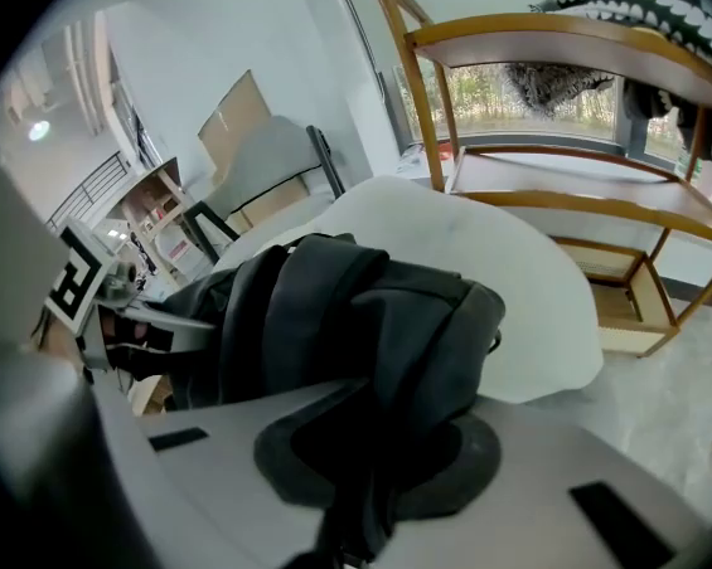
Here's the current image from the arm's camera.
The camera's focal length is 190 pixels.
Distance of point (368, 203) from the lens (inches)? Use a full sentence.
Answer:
In this image, the depth of point (368, 203) is roughly 11.4 in.
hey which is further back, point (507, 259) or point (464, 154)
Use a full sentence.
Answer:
Between point (464, 154) and point (507, 259), the one that lies farther from the camera is point (464, 154).
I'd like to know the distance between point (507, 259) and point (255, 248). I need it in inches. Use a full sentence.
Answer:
The direct distance between point (507, 259) and point (255, 248) works out to 21.6 in.
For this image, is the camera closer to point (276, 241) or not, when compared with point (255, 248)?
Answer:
yes
